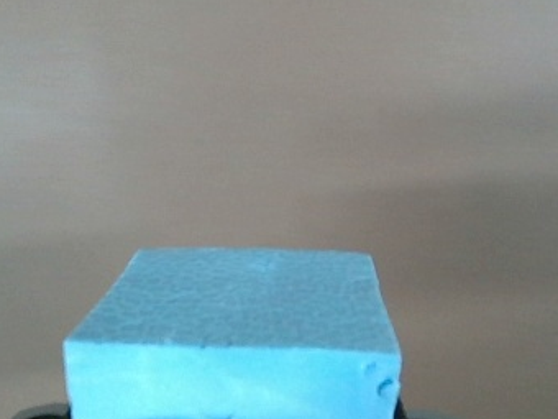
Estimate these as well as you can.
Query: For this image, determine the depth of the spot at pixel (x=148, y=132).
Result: 35.5 cm
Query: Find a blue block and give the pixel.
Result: (x=228, y=393)
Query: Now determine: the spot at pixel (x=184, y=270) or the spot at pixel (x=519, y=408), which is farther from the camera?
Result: The spot at pixel (x=519, y=408)
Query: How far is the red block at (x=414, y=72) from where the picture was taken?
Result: No red block visible
